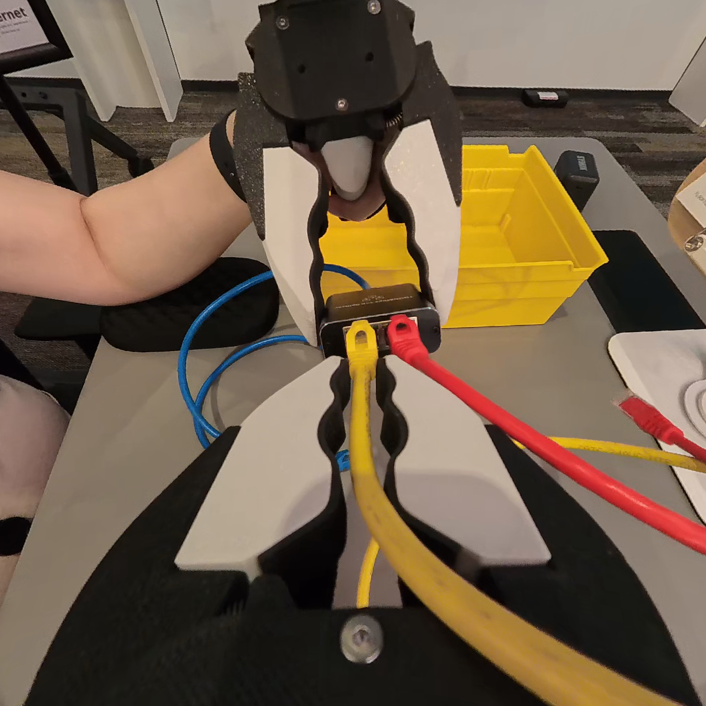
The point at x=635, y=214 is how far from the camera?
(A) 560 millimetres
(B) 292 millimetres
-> A
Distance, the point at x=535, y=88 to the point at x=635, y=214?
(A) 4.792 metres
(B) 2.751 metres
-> B
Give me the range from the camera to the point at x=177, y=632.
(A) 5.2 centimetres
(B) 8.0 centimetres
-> A
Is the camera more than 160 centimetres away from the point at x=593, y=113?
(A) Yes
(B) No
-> A
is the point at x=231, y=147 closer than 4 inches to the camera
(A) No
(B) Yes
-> A
